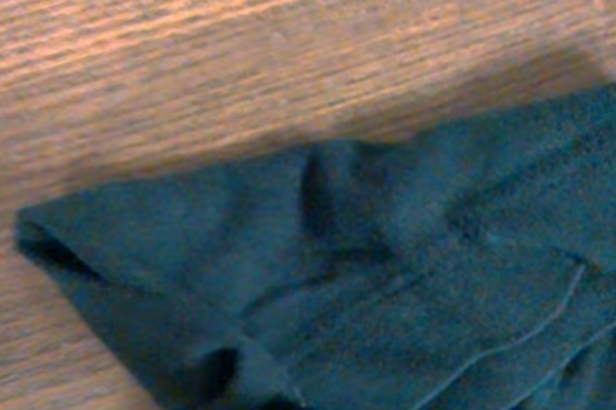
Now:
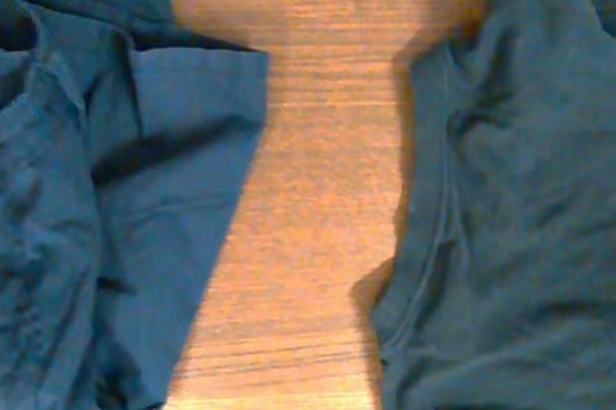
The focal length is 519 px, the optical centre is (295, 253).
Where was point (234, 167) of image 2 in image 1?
out of view
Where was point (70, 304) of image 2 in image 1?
out of view
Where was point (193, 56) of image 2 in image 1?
out of view
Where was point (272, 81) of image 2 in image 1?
out of view
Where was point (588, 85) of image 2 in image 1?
out of view
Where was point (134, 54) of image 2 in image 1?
out of view
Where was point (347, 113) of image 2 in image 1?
out of view
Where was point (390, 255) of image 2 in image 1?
out of view
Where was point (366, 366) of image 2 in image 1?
out of view
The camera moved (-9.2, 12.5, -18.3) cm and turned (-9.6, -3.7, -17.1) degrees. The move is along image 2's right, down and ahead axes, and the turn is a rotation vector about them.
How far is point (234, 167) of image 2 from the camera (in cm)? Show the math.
Same point in image 1: out of view, so can't triangulate
Estimated depth: about 28.7 cm
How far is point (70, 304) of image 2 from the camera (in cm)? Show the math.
Same point in image 1: out of view, so can't triangulate
Estimated depth: about 26.0 cm
